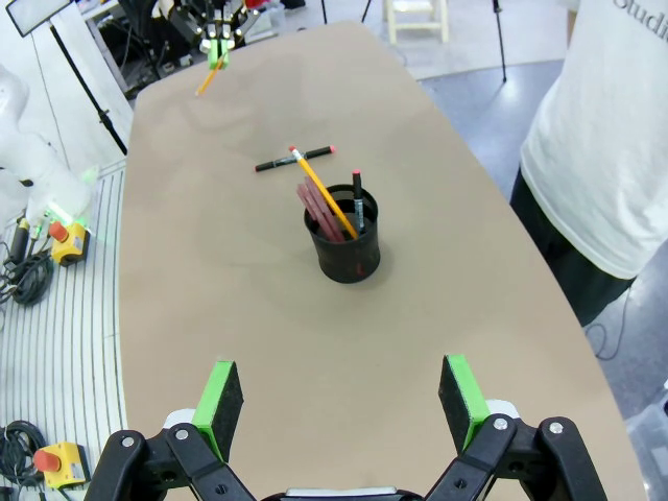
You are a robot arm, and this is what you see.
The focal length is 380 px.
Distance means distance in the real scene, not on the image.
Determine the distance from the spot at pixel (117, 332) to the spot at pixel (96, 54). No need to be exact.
170cm
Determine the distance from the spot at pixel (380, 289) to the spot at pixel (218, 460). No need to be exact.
39cm
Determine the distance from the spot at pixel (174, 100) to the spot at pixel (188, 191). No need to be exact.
32cm
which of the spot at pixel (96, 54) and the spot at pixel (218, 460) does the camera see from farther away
The spot at pixel (96, 54)
